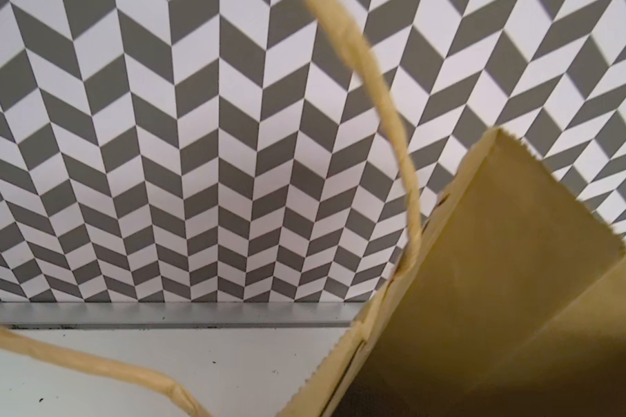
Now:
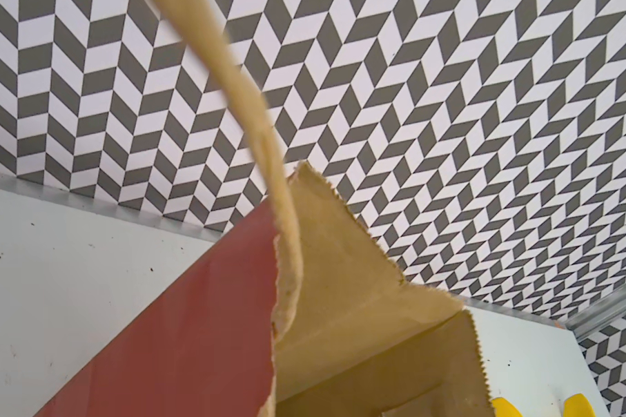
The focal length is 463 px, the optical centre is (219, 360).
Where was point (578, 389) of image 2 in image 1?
out of view
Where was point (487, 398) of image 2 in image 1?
moved
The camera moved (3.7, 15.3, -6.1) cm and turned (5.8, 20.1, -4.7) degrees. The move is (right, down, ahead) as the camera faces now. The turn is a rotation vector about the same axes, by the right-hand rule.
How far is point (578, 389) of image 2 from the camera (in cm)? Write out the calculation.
In image 1: out of view, so can't triangulate
Depth by eye ~ 74.4 cm
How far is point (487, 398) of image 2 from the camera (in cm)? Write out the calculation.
In image 1: it moved, so can't triangulate
Depth by eye ~ 19.0 cm
